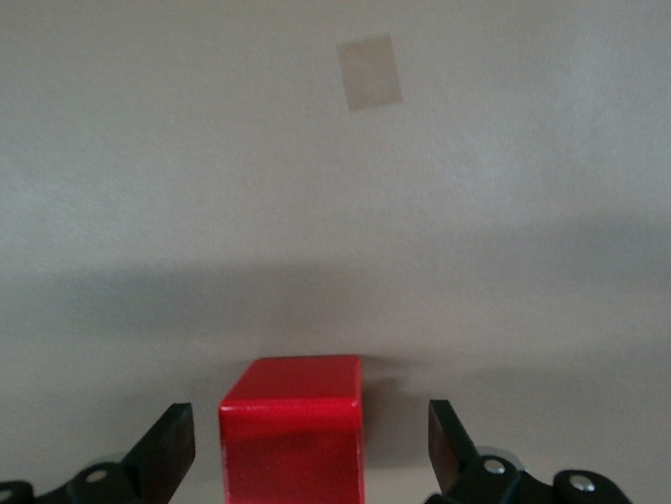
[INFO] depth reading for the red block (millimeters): 137
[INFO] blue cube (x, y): not in view
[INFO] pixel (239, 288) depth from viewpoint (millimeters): 180
